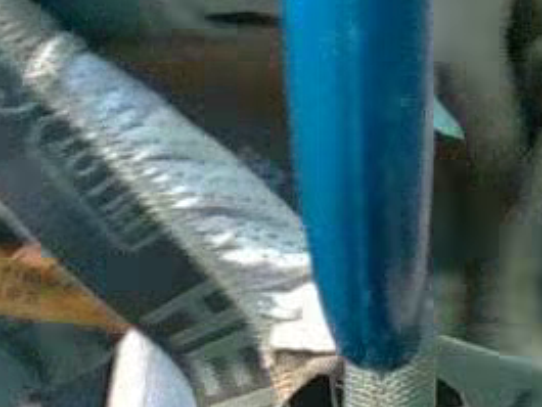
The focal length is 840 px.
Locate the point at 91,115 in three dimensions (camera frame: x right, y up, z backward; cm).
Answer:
(-2.6, 1.2, -12.2)

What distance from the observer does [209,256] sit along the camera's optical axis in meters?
0.118

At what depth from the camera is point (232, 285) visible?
0.382 feet

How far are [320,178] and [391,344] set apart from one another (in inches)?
0.55

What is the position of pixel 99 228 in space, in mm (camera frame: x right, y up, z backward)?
(-26, -4, -129)

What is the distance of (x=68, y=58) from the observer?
0.407 ft

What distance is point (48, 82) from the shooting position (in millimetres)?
124

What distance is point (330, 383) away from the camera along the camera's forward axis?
0.264 ft

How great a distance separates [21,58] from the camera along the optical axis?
0.125m

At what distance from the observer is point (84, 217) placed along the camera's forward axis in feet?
0.423

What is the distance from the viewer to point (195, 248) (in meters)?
0.120

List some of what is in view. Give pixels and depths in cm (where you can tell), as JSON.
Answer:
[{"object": "grey printed waistband", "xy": [60, 148], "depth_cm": 12.7}, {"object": "blue hanger bar", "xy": [354, 66]}]
